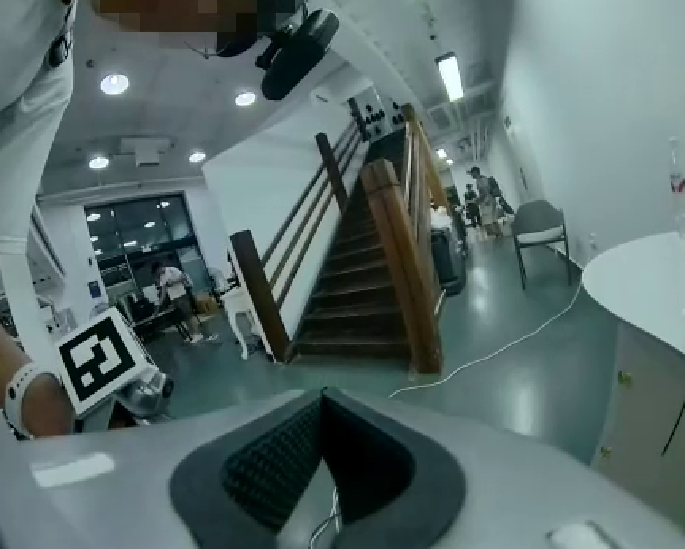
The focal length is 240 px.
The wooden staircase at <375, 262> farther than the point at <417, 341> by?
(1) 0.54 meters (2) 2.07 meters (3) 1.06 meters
(3) 1.06 meters
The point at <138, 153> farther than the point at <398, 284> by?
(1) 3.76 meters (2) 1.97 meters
(1) 3.76 meters
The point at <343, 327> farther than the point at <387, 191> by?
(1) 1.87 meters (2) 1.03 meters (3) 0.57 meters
(2) 1.03 meters
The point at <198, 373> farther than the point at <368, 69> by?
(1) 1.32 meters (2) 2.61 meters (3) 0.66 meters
(3) 0.66 meters
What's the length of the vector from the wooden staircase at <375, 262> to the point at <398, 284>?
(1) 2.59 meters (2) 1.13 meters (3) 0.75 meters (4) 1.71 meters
(2) 1.13 meters
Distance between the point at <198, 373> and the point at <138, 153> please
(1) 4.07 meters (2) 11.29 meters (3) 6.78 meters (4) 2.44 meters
(3) 6.78 meters
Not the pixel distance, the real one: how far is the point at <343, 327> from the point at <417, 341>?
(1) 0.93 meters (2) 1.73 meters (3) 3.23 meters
(1) 0.93 meters
